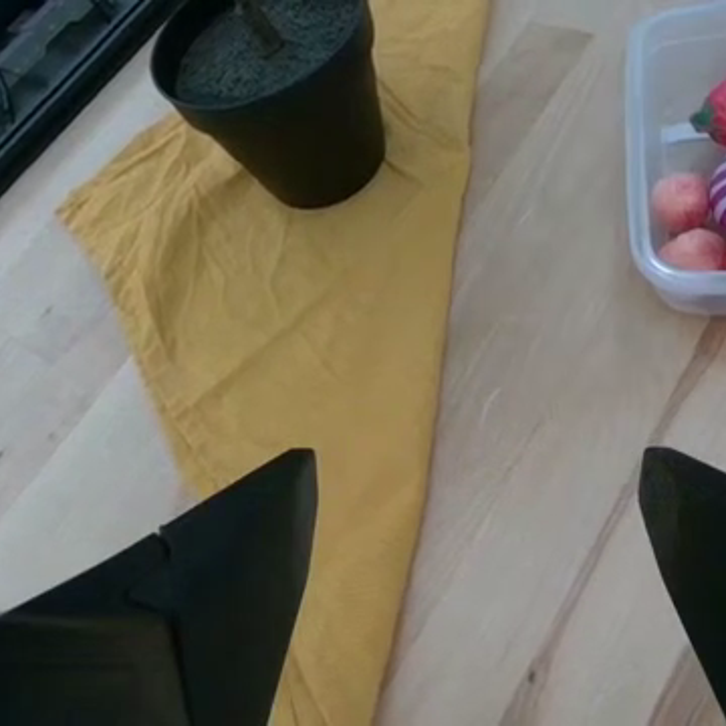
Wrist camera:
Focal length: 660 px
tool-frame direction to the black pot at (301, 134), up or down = up
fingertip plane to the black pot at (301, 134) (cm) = 26
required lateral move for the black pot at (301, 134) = left
